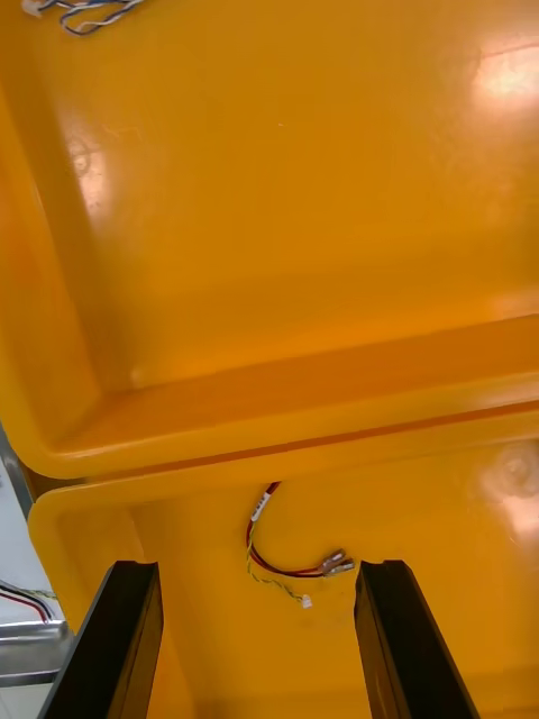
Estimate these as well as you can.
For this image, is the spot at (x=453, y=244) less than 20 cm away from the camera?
Nope
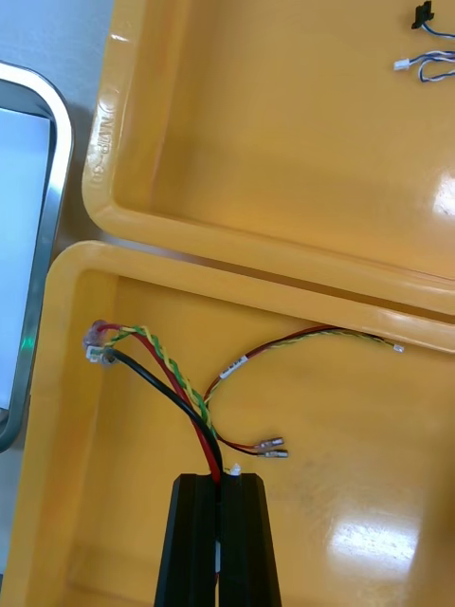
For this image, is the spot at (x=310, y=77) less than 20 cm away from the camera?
Nope
